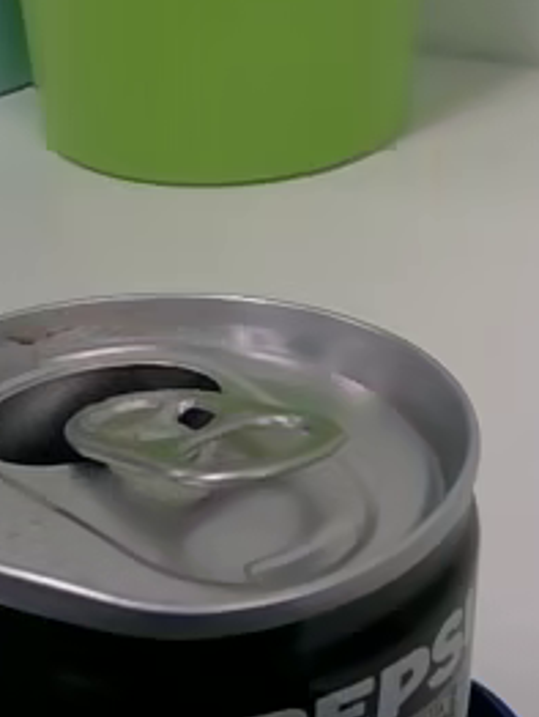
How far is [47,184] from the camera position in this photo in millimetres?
387

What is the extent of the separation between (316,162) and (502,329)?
115 mm

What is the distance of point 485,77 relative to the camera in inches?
18.31

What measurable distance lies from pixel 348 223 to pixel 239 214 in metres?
0.037

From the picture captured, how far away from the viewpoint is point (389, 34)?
0.385 m

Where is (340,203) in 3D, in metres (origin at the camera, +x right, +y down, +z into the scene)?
(0.023, -0.052, 0.367)

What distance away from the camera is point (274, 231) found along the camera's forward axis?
353 mm

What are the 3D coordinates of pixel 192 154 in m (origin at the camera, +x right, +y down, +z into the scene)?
(-0.027, -0.071, 0.375)

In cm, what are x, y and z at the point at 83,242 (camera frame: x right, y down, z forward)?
(-6.1, -3.8, 34.8)

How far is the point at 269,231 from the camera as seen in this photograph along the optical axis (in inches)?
13.88

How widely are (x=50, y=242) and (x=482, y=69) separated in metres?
0.222

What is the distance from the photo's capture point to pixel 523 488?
245mm

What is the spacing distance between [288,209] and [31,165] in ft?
0.349

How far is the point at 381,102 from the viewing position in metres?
0.396

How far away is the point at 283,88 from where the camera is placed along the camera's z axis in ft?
1.201

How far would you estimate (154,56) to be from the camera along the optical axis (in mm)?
358
